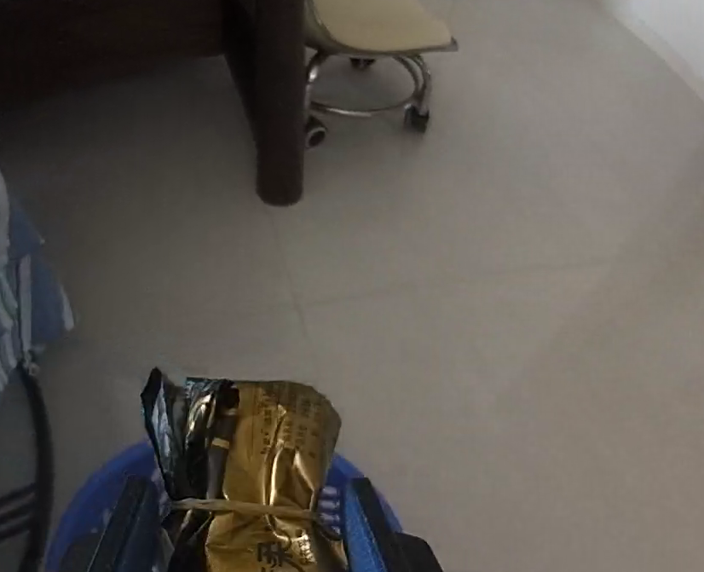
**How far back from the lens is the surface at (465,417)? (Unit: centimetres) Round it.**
About 67 cm from the camera.

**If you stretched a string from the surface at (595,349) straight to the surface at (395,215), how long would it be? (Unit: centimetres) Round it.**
I get 39 cm.

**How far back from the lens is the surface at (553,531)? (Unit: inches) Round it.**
Maybe 24 in.

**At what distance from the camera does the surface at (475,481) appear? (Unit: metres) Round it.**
0.62 m, roughly.

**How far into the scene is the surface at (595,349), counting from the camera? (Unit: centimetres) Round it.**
The depth is 78 cm.

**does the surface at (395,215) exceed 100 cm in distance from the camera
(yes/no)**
No.

